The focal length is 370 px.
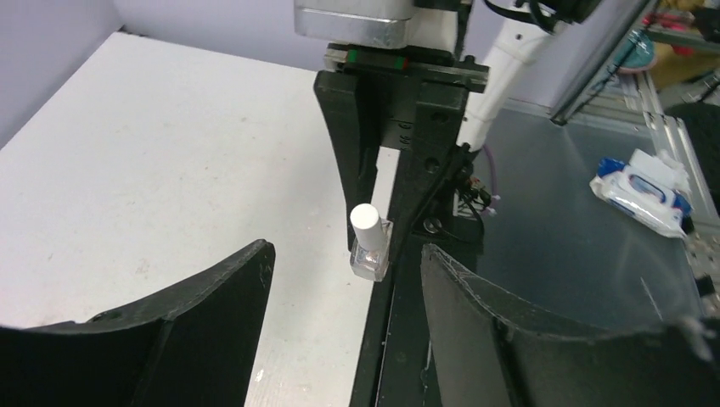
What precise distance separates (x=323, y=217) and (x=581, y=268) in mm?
448

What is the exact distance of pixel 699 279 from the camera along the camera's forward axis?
2.048 feet

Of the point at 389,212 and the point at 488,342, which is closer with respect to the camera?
the point at 488,342

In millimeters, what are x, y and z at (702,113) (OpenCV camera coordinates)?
(883, -243, 931)

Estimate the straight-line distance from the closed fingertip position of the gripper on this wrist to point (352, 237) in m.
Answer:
0.085

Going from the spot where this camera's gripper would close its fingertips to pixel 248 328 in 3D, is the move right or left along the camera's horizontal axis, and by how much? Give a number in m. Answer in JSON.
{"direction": "left", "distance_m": 0.030}

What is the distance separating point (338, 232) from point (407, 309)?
0.168 metres

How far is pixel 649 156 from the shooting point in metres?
0.706

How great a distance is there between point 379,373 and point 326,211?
0.894 feet

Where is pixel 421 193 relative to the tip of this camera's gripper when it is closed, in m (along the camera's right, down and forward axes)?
(0.041, -0.025, 0.059)

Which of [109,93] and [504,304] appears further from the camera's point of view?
[109,93]

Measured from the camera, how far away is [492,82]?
486mm

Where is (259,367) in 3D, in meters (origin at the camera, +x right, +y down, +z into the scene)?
(-0.135, 0.219, 0.502)

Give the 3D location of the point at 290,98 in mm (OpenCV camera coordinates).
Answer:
(-141, -230, 772)

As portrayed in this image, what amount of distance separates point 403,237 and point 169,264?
0.473 meters

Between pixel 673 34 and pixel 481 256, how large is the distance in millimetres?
997

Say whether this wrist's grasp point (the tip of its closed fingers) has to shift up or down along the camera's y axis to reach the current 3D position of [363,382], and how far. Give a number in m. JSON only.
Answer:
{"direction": "down", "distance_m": 0.224}

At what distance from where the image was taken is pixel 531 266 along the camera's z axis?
61.4 cm

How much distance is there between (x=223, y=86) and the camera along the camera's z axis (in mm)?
777

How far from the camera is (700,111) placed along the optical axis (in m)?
0.932

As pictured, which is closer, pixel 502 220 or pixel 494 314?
pixel 494 314

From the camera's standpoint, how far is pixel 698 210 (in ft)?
2.271

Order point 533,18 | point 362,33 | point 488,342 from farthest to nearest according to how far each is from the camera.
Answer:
point 533,18, point 362,33, point 488,342

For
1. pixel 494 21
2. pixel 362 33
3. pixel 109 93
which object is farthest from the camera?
pixel 109 93

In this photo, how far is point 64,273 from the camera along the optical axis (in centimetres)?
54.8

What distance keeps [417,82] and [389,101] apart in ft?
0.085

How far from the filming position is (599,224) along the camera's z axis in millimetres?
670
